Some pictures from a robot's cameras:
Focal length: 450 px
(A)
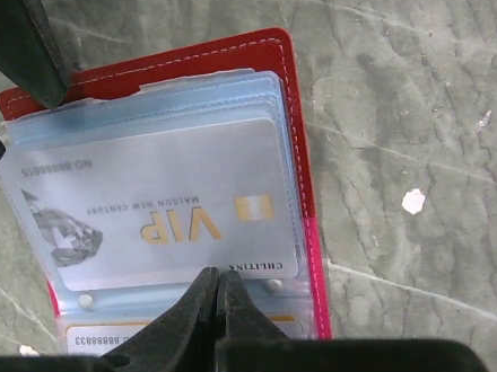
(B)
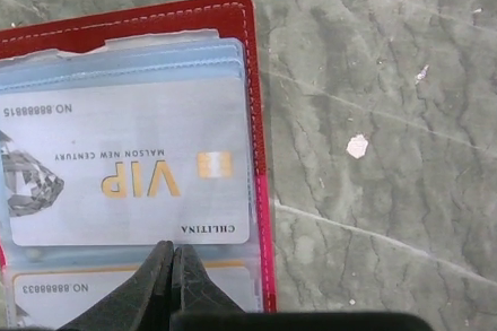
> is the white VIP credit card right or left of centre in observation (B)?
left
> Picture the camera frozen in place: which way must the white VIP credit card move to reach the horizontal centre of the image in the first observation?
right
